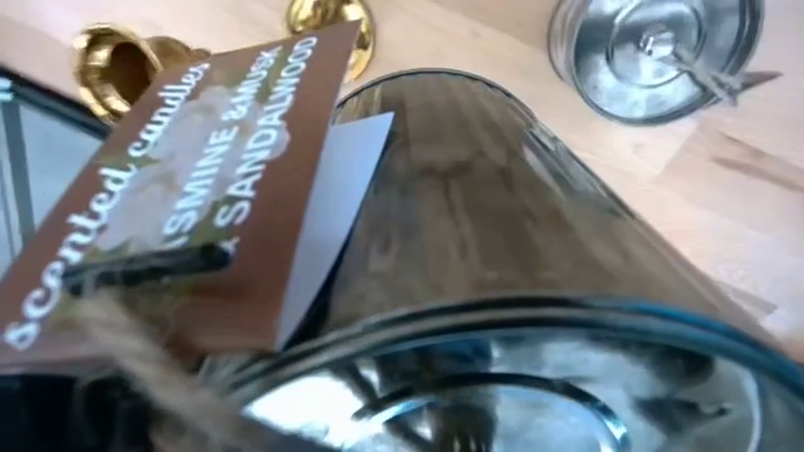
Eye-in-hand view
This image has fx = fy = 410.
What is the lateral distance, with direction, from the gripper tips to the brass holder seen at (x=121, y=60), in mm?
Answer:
Left by 99 mm.
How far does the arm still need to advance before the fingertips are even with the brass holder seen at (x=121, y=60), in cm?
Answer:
4.3 cm.
